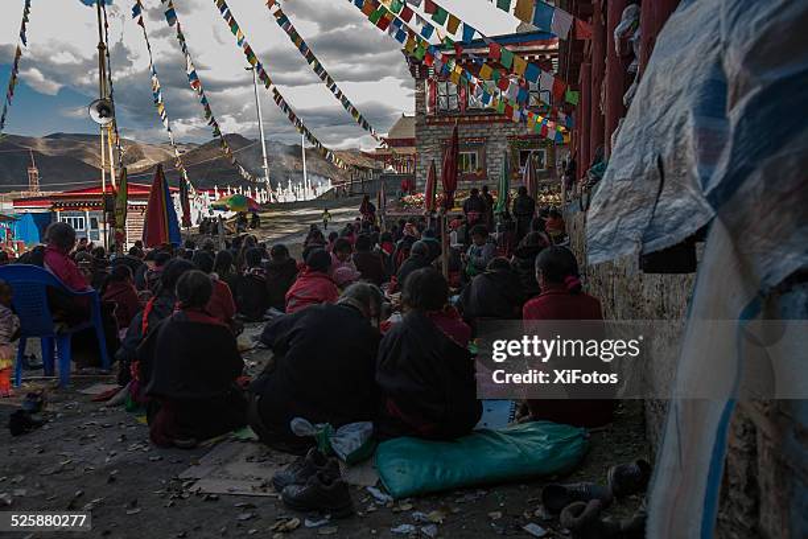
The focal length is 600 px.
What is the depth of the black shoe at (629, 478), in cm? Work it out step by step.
Opposite edges: (607, 483), (651, 472)
True size across the view ≈ 28.1 cm
Size in the image = √((651 - 607)² + (483 - 472)²) = 45 px
Depth = focal length × true size / size in the image = 600 × 28.1 / 45 = 374.7 cm
